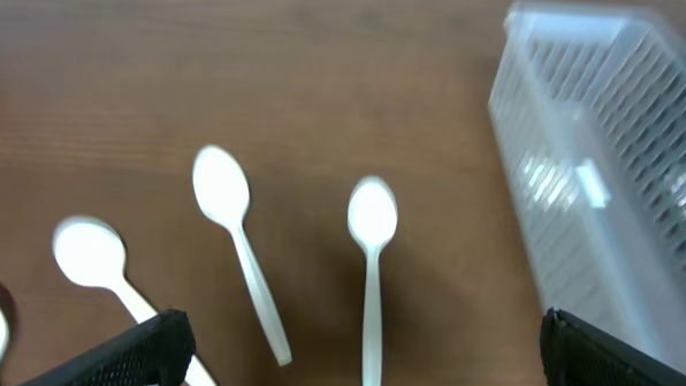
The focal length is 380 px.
What's the distance between the gripper's fingertips and the white utensil near (219, 179)? Measure in m. Leave out the unit.
=> 0.230
How much more must the gripper move forward for its fingers to be level with the white spoon near (89, 250)? Measure in m. Leave out the unit.
=> 0.143
How far is the fingertip position from the white basket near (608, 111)? Measure in m. Leave out the unit.
=> 0.365
